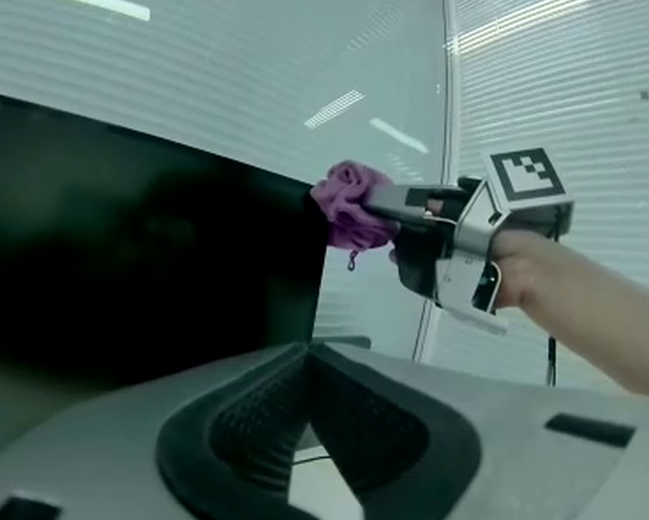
The actual distance between the surface at (x=351, y=233) and the cloth seen at (x=350, y=205) is close to 0.033 m.
The actual distance between the surface at (x=542, y=319) and the surface at (x=325, y=311) is close to 0.375 m.
The actual distance between the surface at (x=166, y=67) and the surface at (x=491, y=164) is close to 0.444 m.
The actual distance between the surface at (x=256, y=14) and the surface at (x=272, y=341) is close to 0.536 m.
The cloth seen at (x=350, y=205) appears at a camera distance of 0.262 m.
From the camera's viewpoint, the farther of the surface at (x=542, y=319) and the surface at (x=351, y=233) is the surface at (x=351, y=233).
From the viewpoint of this photo, the surface at (x=166, y=67) is 0.297 m away.
Measured from the camera, the surface at (x=491, y=164) is 0.192 m away.
